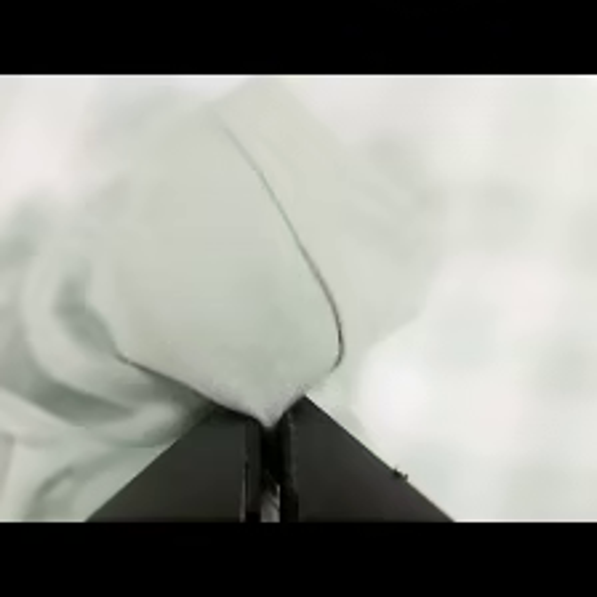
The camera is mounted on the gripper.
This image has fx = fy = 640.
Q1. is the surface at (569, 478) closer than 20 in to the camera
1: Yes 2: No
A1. 1: Yes

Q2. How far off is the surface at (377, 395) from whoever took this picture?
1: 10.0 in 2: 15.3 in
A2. 2: 15.3 in

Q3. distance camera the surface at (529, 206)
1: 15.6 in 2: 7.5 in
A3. 1: 15.6 in

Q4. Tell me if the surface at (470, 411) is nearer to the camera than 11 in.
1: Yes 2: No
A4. 2: No

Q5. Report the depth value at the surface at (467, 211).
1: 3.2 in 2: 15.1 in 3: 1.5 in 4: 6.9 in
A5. 2: 15.1 in

